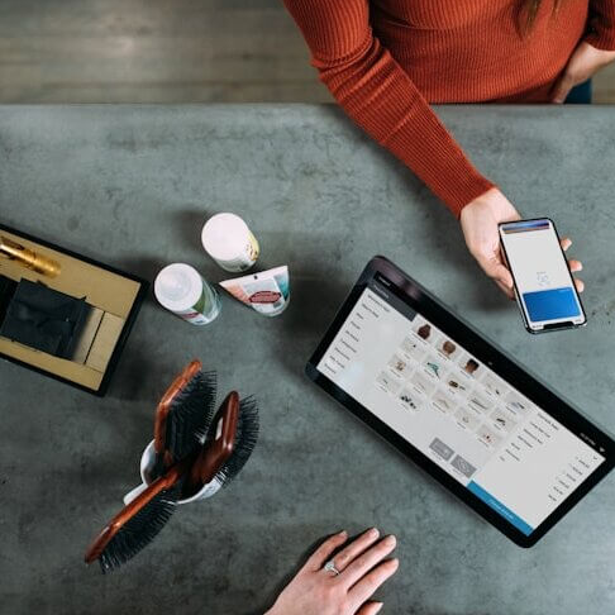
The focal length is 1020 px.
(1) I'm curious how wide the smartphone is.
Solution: 0.2 feet
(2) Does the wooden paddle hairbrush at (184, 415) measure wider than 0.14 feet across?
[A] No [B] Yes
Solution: B
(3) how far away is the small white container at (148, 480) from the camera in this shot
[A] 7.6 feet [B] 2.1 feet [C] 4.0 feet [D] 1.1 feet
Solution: C
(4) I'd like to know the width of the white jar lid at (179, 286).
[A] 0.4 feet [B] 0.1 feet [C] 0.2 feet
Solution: C
